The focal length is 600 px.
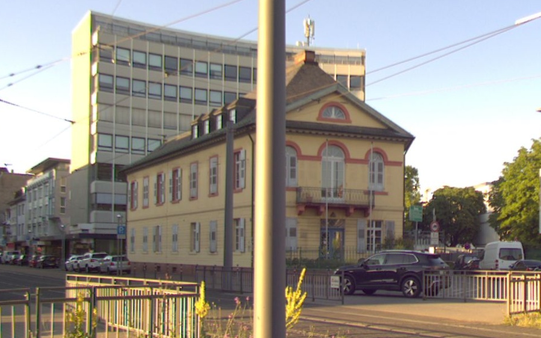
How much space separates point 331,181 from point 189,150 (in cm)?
1024

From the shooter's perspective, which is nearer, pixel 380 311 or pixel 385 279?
pixel 380 311

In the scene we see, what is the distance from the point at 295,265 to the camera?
105ft

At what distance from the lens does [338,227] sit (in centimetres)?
3804

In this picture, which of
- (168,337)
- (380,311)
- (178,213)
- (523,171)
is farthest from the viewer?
(523,171)

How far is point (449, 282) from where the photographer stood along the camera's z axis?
19299mm

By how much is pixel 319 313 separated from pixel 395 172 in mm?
23515

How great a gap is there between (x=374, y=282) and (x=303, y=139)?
1697 centimetres

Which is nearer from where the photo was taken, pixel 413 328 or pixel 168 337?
pixel 168 337

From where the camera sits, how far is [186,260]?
44.5 metres

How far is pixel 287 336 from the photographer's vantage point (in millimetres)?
10717

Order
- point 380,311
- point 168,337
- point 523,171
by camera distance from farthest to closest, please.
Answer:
point 523,171 → point 380,311 → point 168,337

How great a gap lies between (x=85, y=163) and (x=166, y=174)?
26017mm

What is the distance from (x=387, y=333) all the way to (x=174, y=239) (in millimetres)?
37272

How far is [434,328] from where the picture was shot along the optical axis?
37.7ft

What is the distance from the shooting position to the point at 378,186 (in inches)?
1469

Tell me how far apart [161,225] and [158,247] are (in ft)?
5.93

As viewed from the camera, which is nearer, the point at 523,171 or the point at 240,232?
the point at 240,232

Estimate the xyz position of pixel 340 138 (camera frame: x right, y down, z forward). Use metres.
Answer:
(4.30, -1.85, 36.91)

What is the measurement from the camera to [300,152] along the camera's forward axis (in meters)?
36.5

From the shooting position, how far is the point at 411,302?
730 inches

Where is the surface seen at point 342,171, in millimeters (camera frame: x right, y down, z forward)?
(5166, 159, 42624)

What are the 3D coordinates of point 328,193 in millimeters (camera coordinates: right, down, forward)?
(4089, 1699, 42256)
